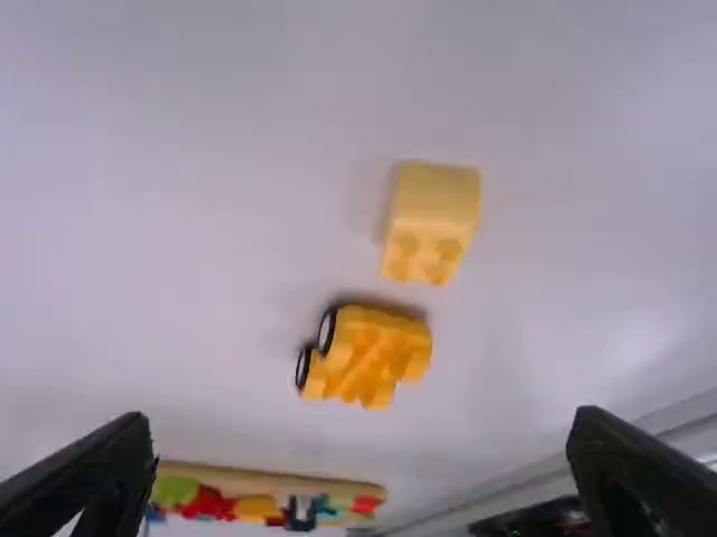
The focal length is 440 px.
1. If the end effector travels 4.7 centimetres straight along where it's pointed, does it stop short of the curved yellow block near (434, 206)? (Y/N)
Y
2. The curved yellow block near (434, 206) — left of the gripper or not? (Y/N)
N
